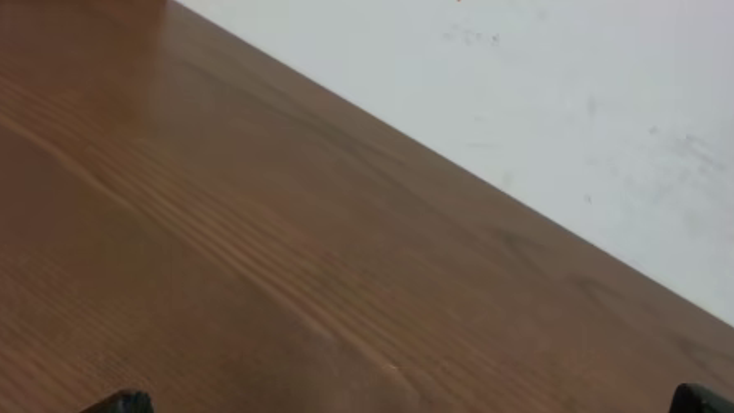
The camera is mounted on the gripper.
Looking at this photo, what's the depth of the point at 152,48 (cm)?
It's about 58 cm away.
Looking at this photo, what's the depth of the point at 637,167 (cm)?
It's about 54 cm away.
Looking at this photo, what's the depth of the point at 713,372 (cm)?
It's about 47 cm away.
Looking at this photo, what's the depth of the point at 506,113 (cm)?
It's about 58 cm away.
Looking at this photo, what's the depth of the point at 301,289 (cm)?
It's about 36 cm away.
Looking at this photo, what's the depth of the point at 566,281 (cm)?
It's about 51 cm away.
